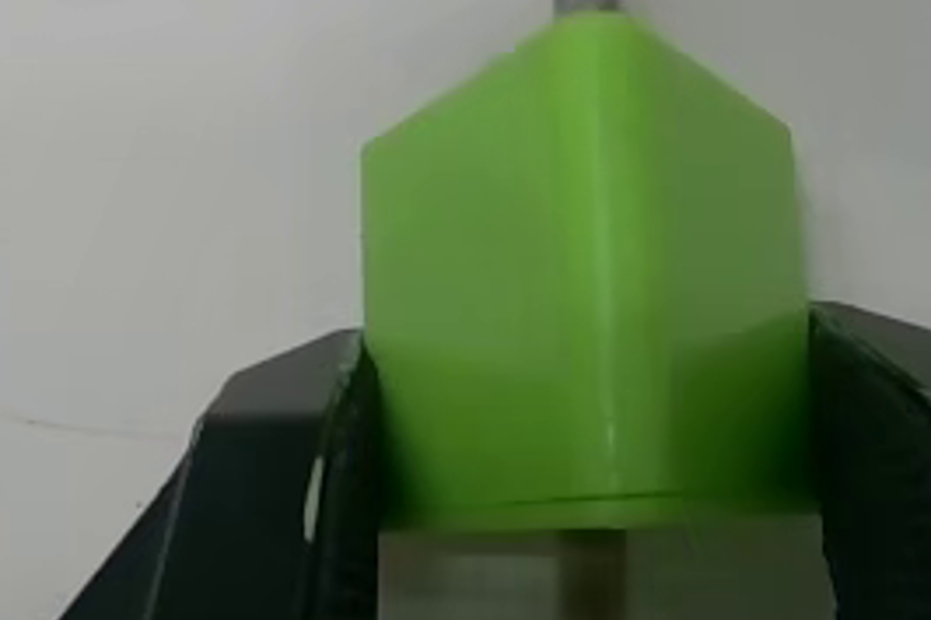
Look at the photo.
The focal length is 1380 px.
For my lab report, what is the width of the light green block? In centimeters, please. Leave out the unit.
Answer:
3.0
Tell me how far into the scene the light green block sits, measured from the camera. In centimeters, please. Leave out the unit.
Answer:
7.9
